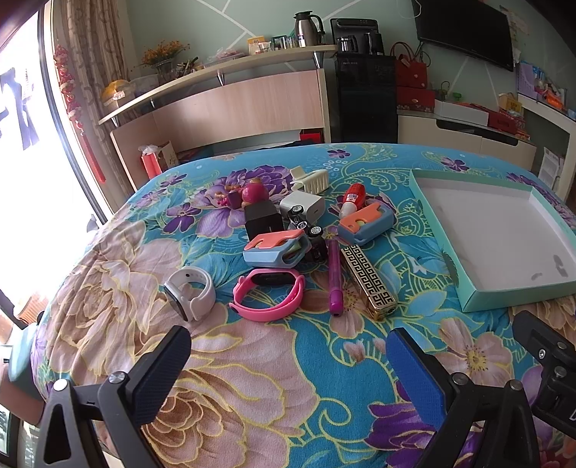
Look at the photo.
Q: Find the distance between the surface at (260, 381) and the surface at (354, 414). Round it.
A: Roughly 7 centimeters.
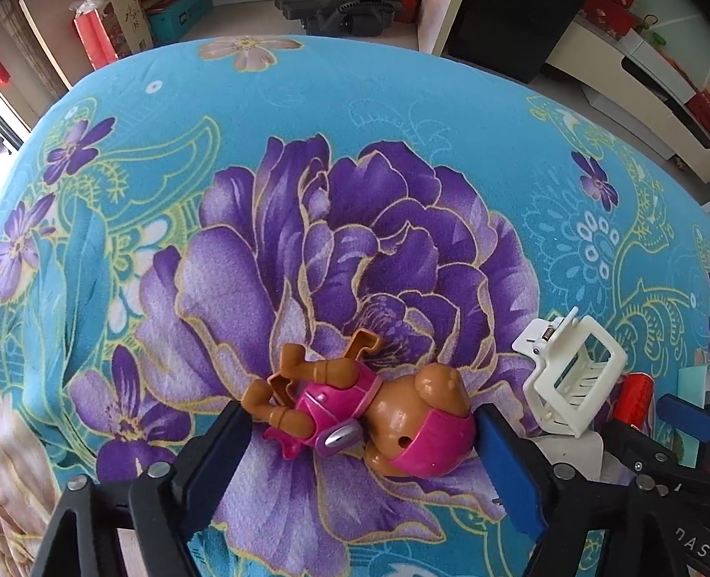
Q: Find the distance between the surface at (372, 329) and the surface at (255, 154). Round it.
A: Roughly 11 centimeters.
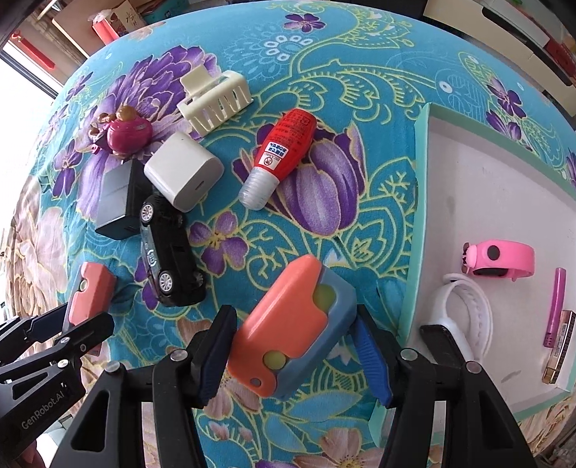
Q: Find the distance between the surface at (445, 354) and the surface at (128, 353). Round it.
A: Roughly 22 centimeters.
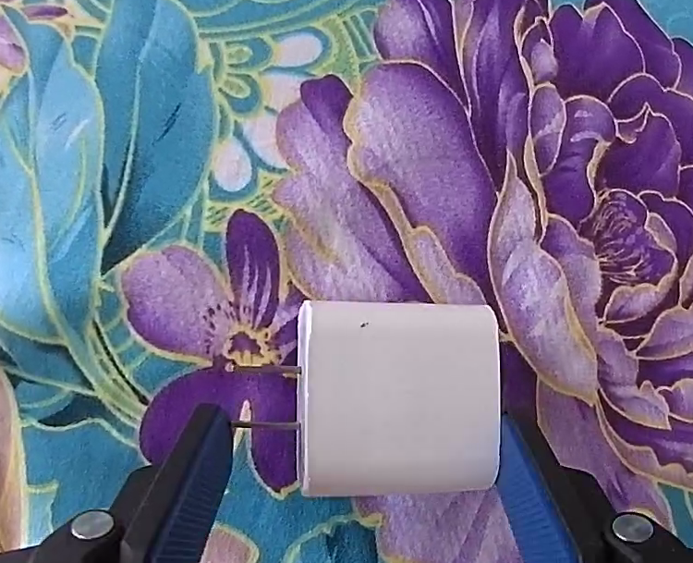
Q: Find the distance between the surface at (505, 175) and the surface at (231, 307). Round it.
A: Roughly 9 centimeters.
